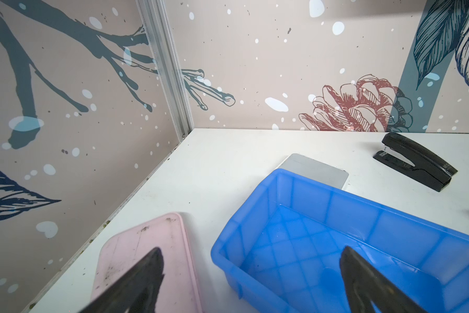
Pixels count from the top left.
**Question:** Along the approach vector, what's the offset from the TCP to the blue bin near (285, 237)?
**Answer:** About 89mm.

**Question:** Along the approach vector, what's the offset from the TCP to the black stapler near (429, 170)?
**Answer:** About 164mm.

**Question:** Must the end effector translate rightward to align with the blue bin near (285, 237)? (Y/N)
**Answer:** Y.

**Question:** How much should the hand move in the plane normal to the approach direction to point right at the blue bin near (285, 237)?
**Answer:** Right 44mm; down 97mm.

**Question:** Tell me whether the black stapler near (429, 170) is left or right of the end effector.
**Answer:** Right.

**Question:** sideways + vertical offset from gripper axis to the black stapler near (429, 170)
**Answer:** Right 274mm; down 54mm.

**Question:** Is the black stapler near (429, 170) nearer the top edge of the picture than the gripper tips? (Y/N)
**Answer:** Y.

